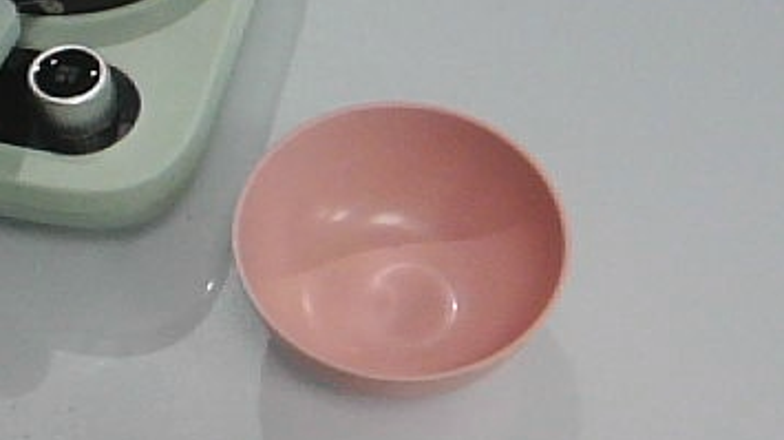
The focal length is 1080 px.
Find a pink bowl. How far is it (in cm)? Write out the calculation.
Position in the image: (398, 233)
Edges: (235, 244), (566, 244)
Size in pixels = 566 − 235 = 331 px
Real size ≈ 13.4 cm
Depth = focal length × real size / size in pixels = 1080 × 13.4 / 331 = 43.7 cm
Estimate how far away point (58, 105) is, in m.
0.430
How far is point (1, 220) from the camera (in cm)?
49.7
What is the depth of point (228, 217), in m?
0.504
